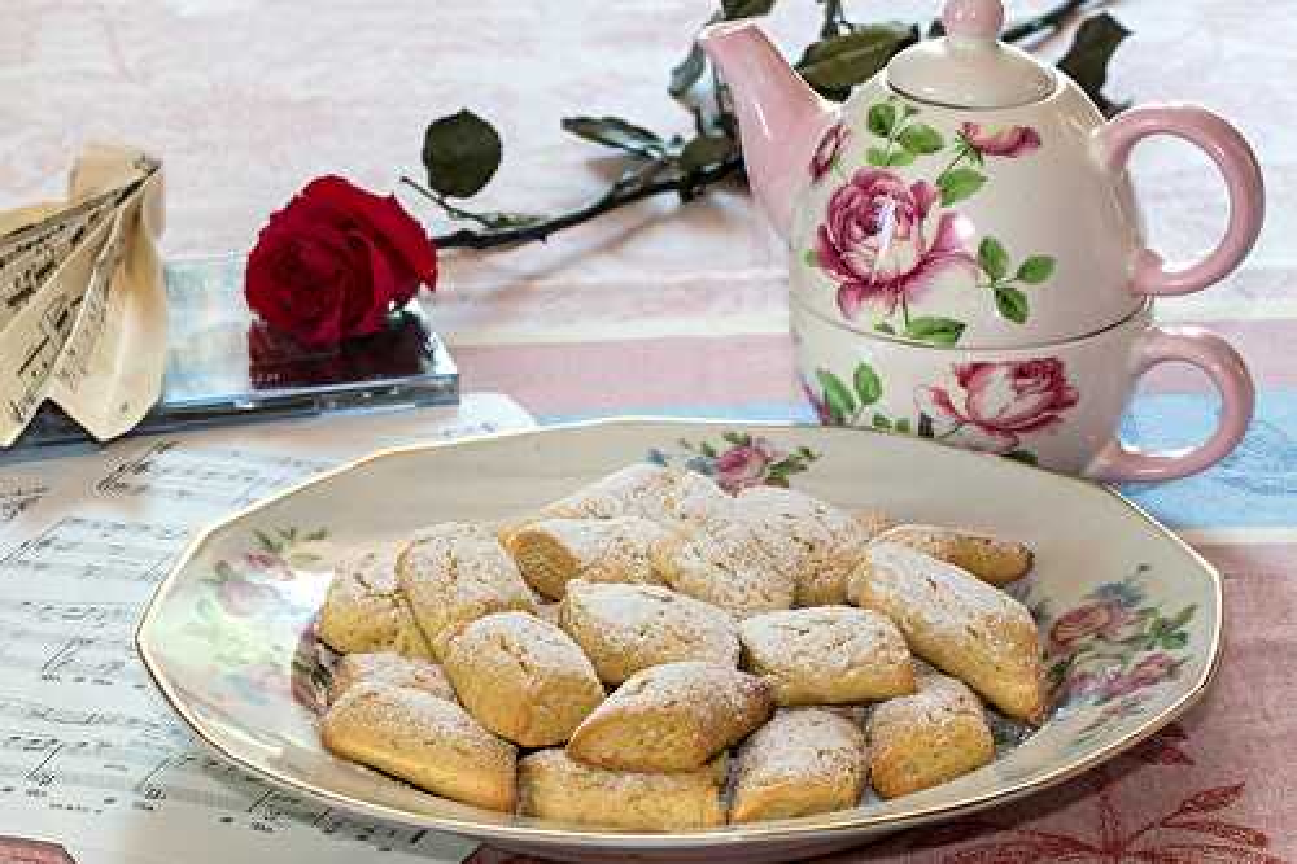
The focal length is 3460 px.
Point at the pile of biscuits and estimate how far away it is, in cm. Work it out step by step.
Position in the image: (678, 657)
Edge pixels: (335, 668), (1036, 647)
Apparent size = sqrt((1036 - 335)^2 + (668 - 647)^2) = 701 px
True size: about 21.3 cm
Distance from the camera = focal length * true size / apparent size = 3460 * 21.3 / 701 = 105.1 cm
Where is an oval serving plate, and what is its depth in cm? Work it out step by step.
Position in the image: (1072, 592)
Edge pixels: (146, 616), (1220, 608)
Apparent size = sqrt((1220 - 146)^2 + (616 - 608)^2) = 1074 px
True size: about 34.8 cm
Distance from the camera = focal length * true size / apparent size = 3460 * 34.8 / 1074 = 112.1 cm
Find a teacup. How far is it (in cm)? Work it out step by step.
Position in the image: (1025, 395)
Edge pixels: (802, 374), (1249, 411)
Apparent size = sqrt((1249 - 802)^2 + (411 - 374)^2) = 449 px
True size: about 15.7 cm
Distance from the camera = focal length * true size / apparent size = 3460 * 15.7 / 449 = 121.0 cm
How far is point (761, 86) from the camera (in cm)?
125.7
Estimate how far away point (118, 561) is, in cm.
123.1
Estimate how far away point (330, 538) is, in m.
1.166
